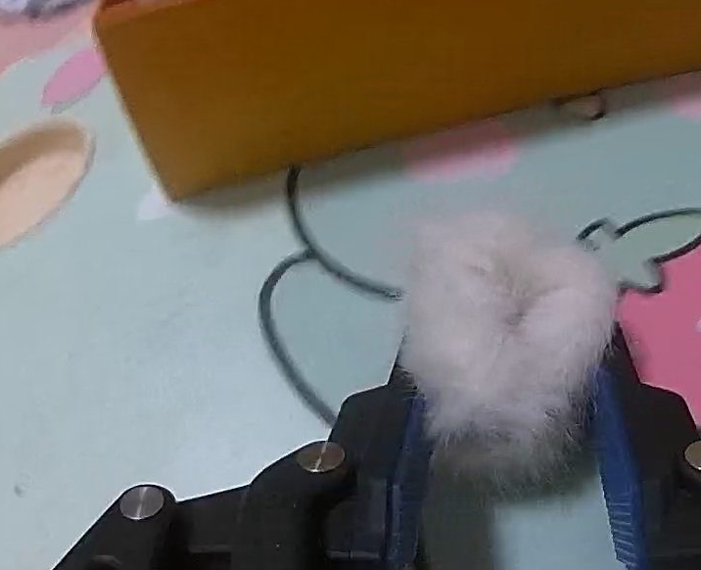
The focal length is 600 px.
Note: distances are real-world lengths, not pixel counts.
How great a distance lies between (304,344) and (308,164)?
6.6cm

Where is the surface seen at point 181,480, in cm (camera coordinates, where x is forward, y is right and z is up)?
(13.1, -4.0, -4.5)

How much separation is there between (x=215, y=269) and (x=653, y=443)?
0.123 metres

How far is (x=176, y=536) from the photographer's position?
7.7 cm

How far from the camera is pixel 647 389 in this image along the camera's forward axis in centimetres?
9.0

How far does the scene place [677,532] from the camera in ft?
0.210

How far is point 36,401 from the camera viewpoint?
0.152 metres

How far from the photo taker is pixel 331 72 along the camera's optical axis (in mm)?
161

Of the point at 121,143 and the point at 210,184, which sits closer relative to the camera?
the point at 210,184

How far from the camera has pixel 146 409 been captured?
0.144 meters

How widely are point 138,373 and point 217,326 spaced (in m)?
0.025

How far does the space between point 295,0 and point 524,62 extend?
2.90 inches

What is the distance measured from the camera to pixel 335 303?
0.501 ft

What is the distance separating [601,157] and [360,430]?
0.391 ft

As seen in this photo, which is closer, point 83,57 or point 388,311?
point 388,311

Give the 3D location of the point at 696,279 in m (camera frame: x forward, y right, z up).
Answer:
(0.132, 0.085, -0.001)

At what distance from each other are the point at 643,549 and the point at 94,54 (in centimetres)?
30.7

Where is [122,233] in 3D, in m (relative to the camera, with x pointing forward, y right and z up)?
(0.185, -0.074, 0.014)

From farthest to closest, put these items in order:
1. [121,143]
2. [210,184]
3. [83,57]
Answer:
1. [83,57]
2. [121,143]
3. [210,184]

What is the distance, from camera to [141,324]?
0.527ft

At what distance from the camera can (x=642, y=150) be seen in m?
0.164

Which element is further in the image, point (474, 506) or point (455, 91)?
point (455, 91)

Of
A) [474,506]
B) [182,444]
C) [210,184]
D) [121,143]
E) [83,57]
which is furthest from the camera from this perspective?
[83,57]
